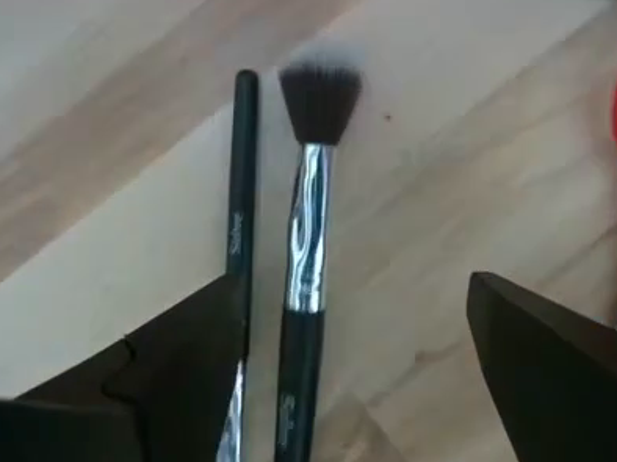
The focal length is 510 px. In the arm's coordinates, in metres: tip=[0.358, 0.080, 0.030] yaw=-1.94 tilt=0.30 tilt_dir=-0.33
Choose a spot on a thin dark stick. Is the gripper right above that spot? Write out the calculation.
Thin dark stick: pixel (238, 184)
Spot straight below the gripper: (355, 262)
Error right in the image ≈ -0.033 m
Error up in the image ≈ 0.024 m
Image right, in the arm's axes = (cos(yaw), sin(yaw)) = (cos(-1.94), sin(-1.94)) = (-0.361, -0.933)
Image up, in the arm's axes = (-sin(yaw), cos(yaw)) = (0.933, -0.361)
Move = error right * image right + error up * image up = -0.033 * (-0.361, -0.933) + 0.024 * (0.933, -0.361) = (0.034, 0.022) m
Target = tip + move = (0.358, 0.080) + (0.034, 0.022) = (0.392, 0.102) m
Distance to move = sqrt(0.034^2 + 0.022^2) = 0.040 m
Lined up (within 0.02 m)? 0.040 >= 0.02, so no
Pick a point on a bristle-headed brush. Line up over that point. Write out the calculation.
Bristle-headed brush: pixel (309, 213)
Spot straight below the gripper: (355, 262)
Error right in the image ≈ -0.013 m
Error up in the image ≈ 0.015 m
Image right, in the arm's axes = (cos(yaw), sin(yaw)) = (cos(-1.94), sin(-1.94)) = (-0.361, -0.933)
Image up, in the arm's axes = (-sin(yaw), cos(yaw)) = (0.933, -0.361)
Move = error right * image right + error up * image up = -0.013 * (-0.361, -0.933) + 0.015 * (0.933, -0.361) = (0.019, 0.007) m
Target = tip + move = (0.358, 0.080) + (0.019, 0.007) = (0.377, 0.087) m
Distance to move = sqrt(0.019^2 + 0.007^2) = 0.02025 m
Lined up already (within 0.02 m)? 0.02025 >= 0.02, so no
